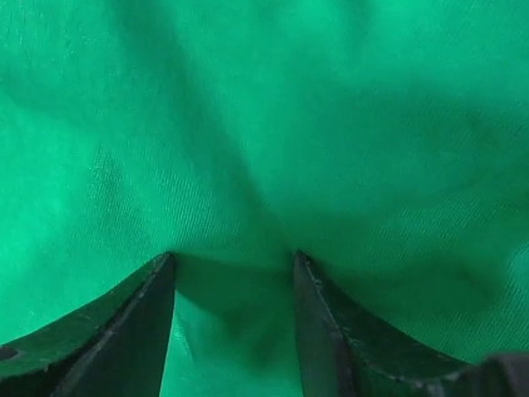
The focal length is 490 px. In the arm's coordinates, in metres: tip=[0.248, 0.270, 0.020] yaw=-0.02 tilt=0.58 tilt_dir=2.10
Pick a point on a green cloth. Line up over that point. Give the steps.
Green cloth: at (394, 93)
Spot straight below the gripper: (231, 267)
Offset right in the picture ≈ 0.043 m
Offset up in the picture ≈ 0.055 m
Picture right, in the arm's axes = (cos(yaw), sin(yaw)) = (cos(-0.02), sin(-0.02)) = (1.000, -0.020)
Picture up, in the arm's axes = (-sin(yaw), cos(yaw)) = (0.020, 1.000)
Move = offset right * picture right + offset up * picture up = 0.043 * (1.000, -0.020) + 0.055 * (0.020, 1.000) = (0.044, 0.054) m
Target = tip + move = (0.248, 0.270) + (0.044, 0.054) = (0.292, 0.324) m
Distance to move = sqrt(0.044^2 + 0.054^2) = 0.070 m
Lined up already (within 0.02 m)? 0.070 >= 0.02, so no
